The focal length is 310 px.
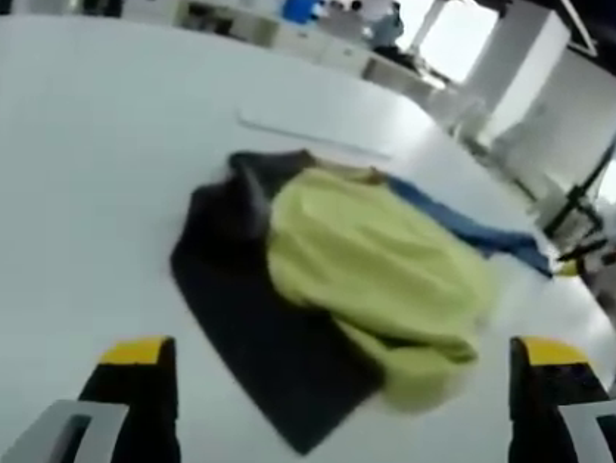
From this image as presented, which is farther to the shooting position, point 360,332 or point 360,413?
point 360,332

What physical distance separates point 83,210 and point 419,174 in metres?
0.536

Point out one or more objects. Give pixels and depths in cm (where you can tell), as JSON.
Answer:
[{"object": "smooth white counter", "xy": [5, 159]}, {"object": "garment", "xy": [373, 276], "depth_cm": 26.6}]

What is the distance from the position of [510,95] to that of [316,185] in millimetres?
4236

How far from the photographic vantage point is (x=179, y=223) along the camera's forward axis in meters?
0.261

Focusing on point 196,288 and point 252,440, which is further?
point 196,288

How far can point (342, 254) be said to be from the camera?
11.01 inches

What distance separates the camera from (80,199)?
22.8cm

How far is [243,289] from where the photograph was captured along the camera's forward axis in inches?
9.37

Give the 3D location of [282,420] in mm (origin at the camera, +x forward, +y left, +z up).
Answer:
(173, 19, -121)

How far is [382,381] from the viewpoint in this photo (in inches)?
8.29

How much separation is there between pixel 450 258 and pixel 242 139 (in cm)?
30.3

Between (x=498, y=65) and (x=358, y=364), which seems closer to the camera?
(x=358, y=364)

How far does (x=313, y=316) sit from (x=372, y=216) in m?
0.173

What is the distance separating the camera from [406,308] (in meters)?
0.239

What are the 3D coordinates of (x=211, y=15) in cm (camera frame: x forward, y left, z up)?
(352.2, 146.6, 299.9)

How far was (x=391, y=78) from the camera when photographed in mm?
2491

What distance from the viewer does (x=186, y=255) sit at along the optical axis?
23.4 centimetres
